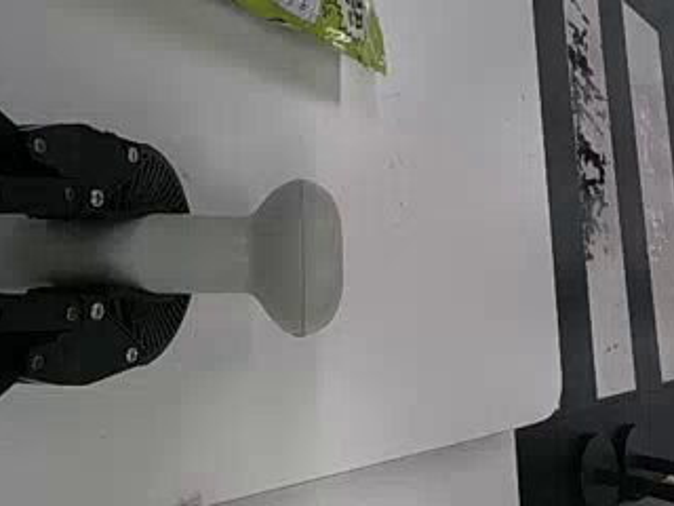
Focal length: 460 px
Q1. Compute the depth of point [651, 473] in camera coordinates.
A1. Roughly 2.17 meters from the viewpoint.

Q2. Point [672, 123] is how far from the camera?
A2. The depth is 3.05 meters.

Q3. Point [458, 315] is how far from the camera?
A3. 0.37 meters.

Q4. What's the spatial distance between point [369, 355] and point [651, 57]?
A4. I'd say 3.58 meters.

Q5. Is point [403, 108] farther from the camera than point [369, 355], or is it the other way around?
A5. That would be point [403, 108].

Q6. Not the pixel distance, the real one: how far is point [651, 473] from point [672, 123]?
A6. Somewhere around 2.23 meters.

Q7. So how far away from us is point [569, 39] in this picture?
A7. Somewhere near 2.27 meters.

